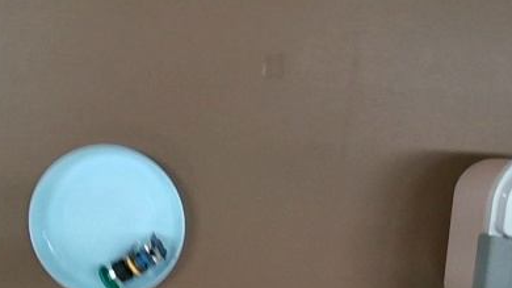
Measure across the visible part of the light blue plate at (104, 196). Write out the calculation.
Actual span ≈ 18.6 cm
Opposite edges: (29, 222), (184, 222)
Span in pixels = 184 - 29 = 155 px
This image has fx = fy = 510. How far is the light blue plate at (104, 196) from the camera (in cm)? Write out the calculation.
Depth = focal length * actual span / span in pixels = 510 * 18.6 / 155 = 61.2 cm
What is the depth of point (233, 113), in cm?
60.8
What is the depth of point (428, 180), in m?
0.619
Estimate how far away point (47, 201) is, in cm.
61.3
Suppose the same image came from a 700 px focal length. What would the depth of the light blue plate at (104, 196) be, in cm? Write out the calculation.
Depth = focal length * actual span / span in pixels = 700 * 18.6 / 155 = 84.0 cm
